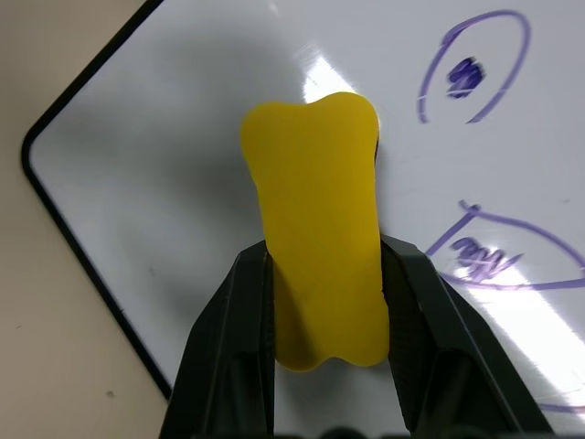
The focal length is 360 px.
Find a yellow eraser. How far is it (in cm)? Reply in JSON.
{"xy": [315, 210], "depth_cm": 8.4}
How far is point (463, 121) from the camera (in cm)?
9.9
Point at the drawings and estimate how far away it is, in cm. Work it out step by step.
Position in the image: (471, 74)
Endpoints: (447, 95), (479, 62)
Size in pixels = sqrt((479 - 447)^2 + (95 - 62)^2) = 46 px
True size ≈ 1.2 cm
Depth = focal length * true size / size in pixels = 360 * 1.2 / 46 = 9.4 cm
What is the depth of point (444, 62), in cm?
10.0
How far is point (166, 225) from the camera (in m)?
0.119
